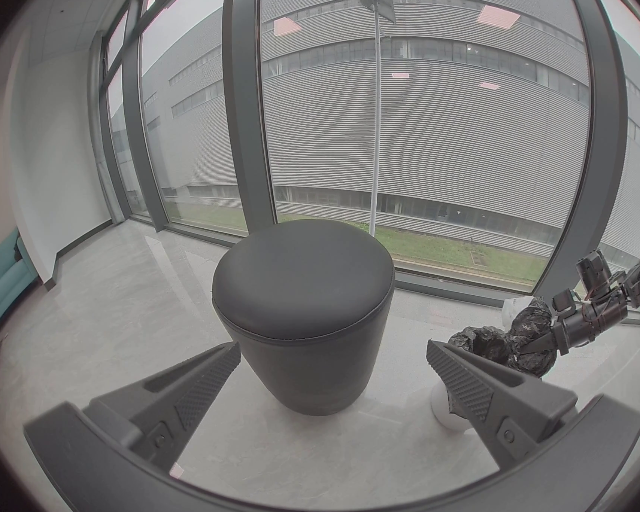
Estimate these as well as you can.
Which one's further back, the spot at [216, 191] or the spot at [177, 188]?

spot at [177, 188]

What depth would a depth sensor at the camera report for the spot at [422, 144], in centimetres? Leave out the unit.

58.5

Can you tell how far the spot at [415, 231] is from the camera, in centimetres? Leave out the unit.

76.7

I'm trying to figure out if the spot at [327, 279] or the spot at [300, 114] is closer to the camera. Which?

spot at [327, 279]

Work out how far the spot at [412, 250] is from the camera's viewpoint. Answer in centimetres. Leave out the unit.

81.5

